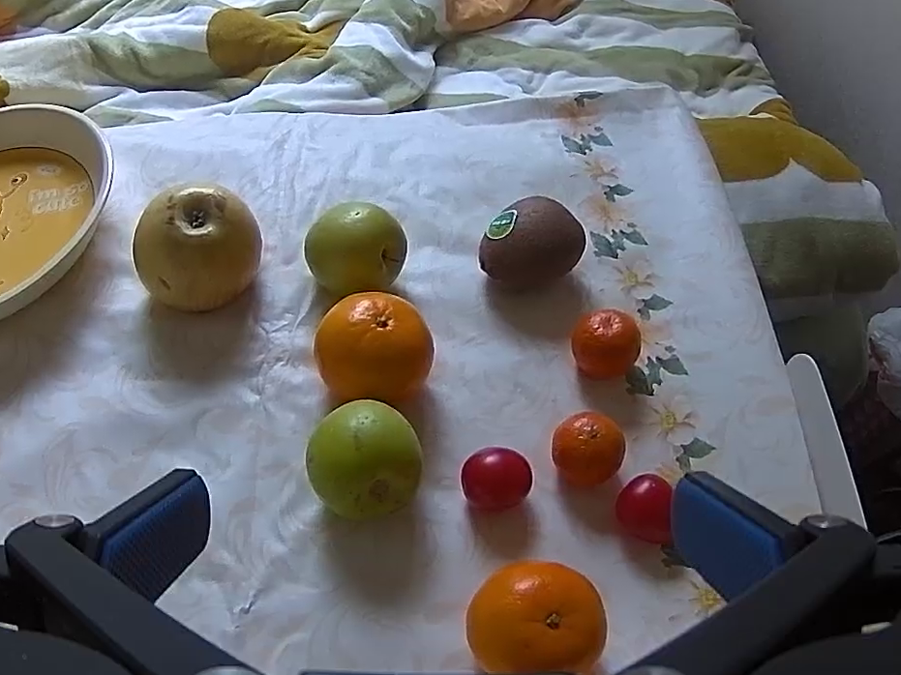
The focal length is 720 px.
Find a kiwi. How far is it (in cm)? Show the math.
Pixel: (533, 242)
Edge pixels: (490, 276), (570, 212)
Size in pixels = √((570 − 490)² + (276 − 212)²) = 102 px
Physical size ≈ 5.7 cm
Depth = focal length × physical size / size in pixels = 720 × 5.7 / 102 = 40.2 cm
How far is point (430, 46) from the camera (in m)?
0.867
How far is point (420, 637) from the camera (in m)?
0.287
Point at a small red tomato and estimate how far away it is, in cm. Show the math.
Pixel: (495, 478)
Edge pixels: (461, 478), (532, 478)
Size in pixels = 532 − 461 = 71 px
Physical size ≈ 3.2 cm
Depth = focal length × physical size / size in pixels = 720 × 3.2 / 71 = 32.5 cm
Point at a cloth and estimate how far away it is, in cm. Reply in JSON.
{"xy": [71, 403], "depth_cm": 34.1}
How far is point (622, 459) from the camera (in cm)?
32.7
